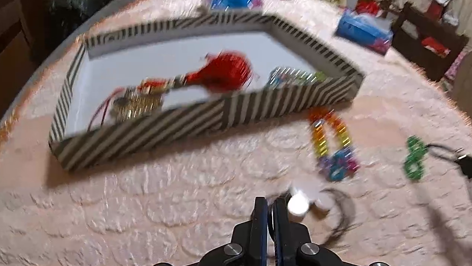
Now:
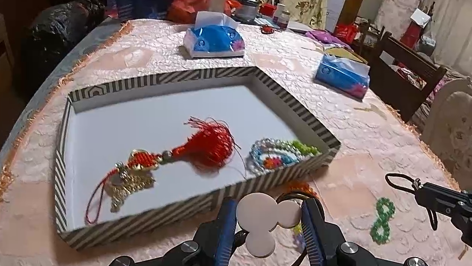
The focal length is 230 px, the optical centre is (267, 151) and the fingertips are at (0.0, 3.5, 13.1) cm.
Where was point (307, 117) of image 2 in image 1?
[327, 54]
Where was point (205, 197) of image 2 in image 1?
[214, 104]
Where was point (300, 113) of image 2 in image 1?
[320, 51]
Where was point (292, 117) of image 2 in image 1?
[313, 56]
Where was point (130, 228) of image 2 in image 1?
[128, 140]
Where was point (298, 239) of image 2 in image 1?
[322, 162]
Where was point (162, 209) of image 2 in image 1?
[164, 113]
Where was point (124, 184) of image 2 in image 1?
[130, 106]
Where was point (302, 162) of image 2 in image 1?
[322, 84]
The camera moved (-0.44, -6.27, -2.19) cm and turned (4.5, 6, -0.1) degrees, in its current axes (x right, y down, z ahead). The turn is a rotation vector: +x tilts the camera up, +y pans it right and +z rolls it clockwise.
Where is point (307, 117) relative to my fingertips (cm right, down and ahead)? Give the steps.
Match in image 1: (327, 54)
Lens distortion: too large to triangulate
Estimated depth ≈ 33.2 cm
Right of the camera = (x - centre x) · depth / focal length = (307 - 267) · 33.2 / 230 = 5.8 cm
Down from the camera = (y - centre y) · depth / focal length = (117 - 151) · 33.2 / 230 = -4.9 cm
From the fingertips = (right, down, depth) - fingertips = (5.8, -4.9, 33.2) - (0.0, 3.5, 13.1) = (5.8, -8.4, 20.1) cm
Between the fingers? no
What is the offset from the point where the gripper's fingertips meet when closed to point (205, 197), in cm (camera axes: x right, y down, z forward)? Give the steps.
Match in image 1: (214, 104)
Lens distortion: small
Corrected for the turn = (214, 104) rotated by (-4.5, -6, 0.1) degrees = (189, 121)
Shift in y = 121 - 197 = -76 px
Pixels from centre = 121 - 151 = -30 px
Depth = (focal length · move down - pixels from centre · move ahead) / shift = (230 · (-6.27) - (-30) · (-2.19)) / (-76) = (-1442.1 - 65.7) / (-76) = -1507.8 / (-76) = 19.8 cm
Right of the camera ≈ -5.6 cm
Down from the camera ≈ 4.2 cm
From the fingertips = (right, down, depth) - fingertips = (-5.6, 4.2, 19.8) - (0.0, 3.5, 13.1) = (-5.6, 0.7, 6.7) cm
Between the fingers? no
